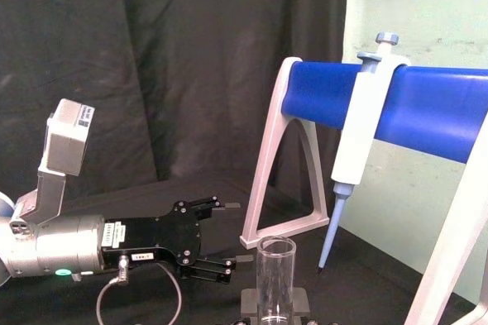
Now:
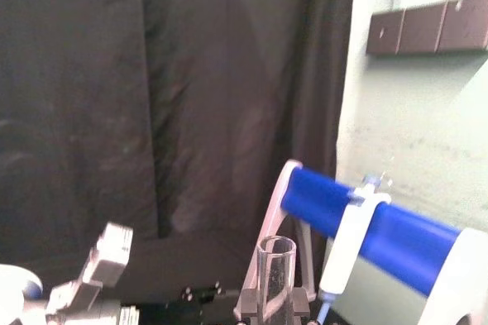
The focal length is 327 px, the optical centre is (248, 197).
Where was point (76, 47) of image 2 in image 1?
out of view
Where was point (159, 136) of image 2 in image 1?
[144, 65]
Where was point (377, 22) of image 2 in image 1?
out of view
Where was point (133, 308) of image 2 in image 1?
[118, 223]
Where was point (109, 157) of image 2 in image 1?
[92, 91]
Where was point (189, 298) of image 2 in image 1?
[183, 210]
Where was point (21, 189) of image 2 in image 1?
[1, 132]
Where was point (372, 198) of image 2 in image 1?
[389, 60]
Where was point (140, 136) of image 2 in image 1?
[123, 65]
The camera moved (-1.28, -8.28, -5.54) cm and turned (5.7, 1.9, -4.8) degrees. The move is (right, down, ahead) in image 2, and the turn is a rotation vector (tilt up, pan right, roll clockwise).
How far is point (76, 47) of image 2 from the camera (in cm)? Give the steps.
In image 1: out of view, so can't triangulate
Estimated depth ≈ 59.0 cm
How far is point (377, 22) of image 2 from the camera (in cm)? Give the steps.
In image 1: out of view, so can't triangulate
Estimated depth ≈ 73.3 cm
